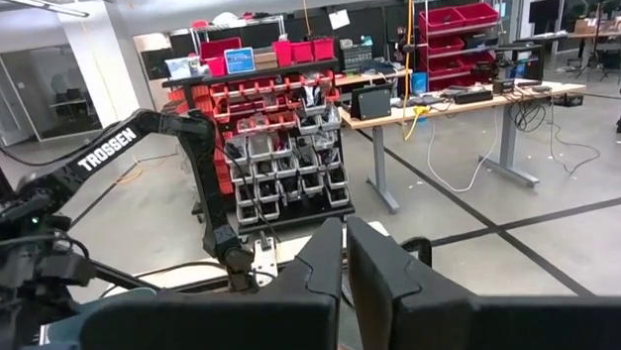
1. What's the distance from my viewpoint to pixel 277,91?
Approx. 89.2 in
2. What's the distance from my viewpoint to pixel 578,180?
Approx. 103.2 in
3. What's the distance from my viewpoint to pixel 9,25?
Approx. 167.4 in
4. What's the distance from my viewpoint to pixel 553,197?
Approx. 96.8 in
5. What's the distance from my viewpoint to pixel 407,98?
Approx. 103.7 in
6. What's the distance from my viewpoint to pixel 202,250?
Approx. 93.6 in
